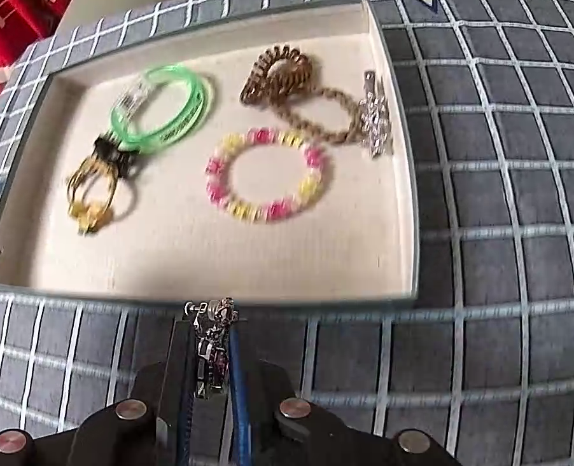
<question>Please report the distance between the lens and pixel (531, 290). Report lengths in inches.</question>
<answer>7.2 in</answer>
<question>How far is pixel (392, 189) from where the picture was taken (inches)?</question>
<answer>8.7 in</answer>
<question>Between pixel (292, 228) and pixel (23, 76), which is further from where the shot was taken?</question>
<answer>pixel (23, 76)</answer>
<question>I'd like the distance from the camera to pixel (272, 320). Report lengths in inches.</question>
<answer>8.2 in</answer>
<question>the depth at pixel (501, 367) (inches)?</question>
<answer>6.8 in</answer>
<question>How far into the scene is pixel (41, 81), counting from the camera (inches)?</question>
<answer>14.2 in</answer>
